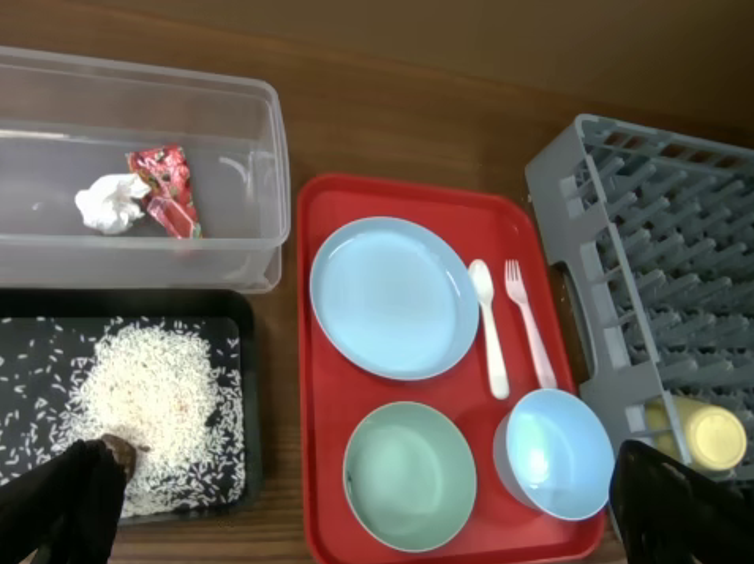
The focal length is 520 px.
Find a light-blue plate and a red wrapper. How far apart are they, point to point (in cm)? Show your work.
Light-blue plate: at (392, 293), depth ~ 54.7 cm
Red wrapper: at (157, 165), depth ~ 51.7 cm
Difference in the image plane ~ 27.2 cm
Depth difference = 54.7 - 51.7 = 3.0 cm
Straight-line distance = sqrt(difference in the image plane**2 + depth difference**2) = sqrt(27.2**2 + 3.0**2) = 27.4 cm
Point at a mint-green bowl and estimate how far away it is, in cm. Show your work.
Position in the image: (410, 465)
Edge pixels: (361, 524), (458, 428)
Size in pixels = sqrt((458 - 361)**2 + (524 - 428)**2) = 136 px
Actual size ~ 11.7 cm
Depth = focal length * actual size / size in pixels = 520 * 11.7 / 136 = 44.7 cm
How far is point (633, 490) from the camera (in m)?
0.088
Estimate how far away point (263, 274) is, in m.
0.488
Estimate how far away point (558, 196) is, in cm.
63.2
